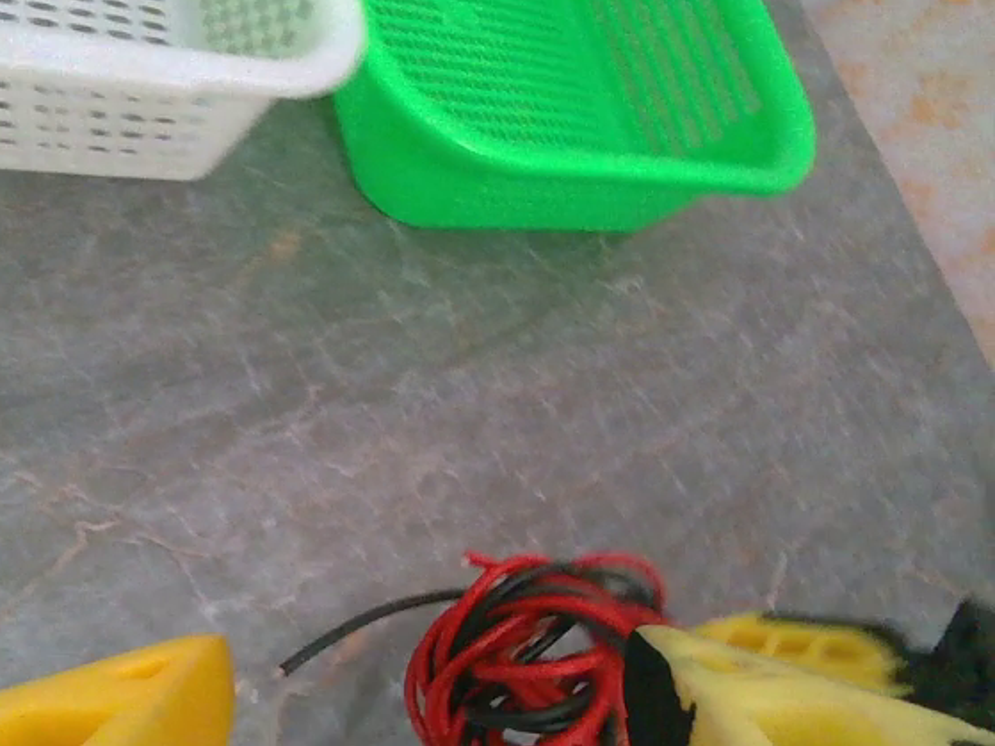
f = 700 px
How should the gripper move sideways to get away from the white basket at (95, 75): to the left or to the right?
right
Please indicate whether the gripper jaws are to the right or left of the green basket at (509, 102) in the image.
left
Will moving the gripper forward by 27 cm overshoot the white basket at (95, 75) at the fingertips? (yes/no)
yes
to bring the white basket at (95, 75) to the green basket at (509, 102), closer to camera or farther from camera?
farther
